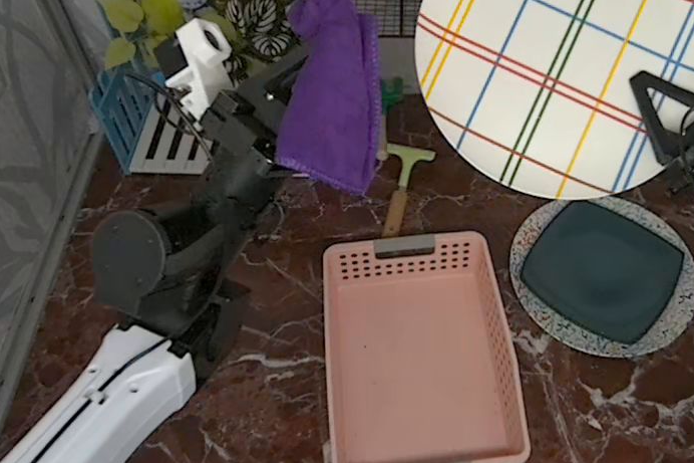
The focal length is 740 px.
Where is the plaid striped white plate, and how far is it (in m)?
(540, 24), 0.624 m
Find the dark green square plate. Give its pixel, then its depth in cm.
(602, 271), 97.8 cm
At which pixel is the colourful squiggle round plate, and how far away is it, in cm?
(595, 276), 97.5 cm
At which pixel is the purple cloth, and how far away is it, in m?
(330, 123), 0.510 m
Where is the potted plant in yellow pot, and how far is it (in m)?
(254, 15), 0.945 m
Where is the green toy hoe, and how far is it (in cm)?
(399, 200), 106.4 cm
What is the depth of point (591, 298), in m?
0.956
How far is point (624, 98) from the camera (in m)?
0.618
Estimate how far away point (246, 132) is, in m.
0.500
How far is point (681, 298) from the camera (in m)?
0.981
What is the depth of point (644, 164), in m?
0.602
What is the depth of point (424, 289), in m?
0.996
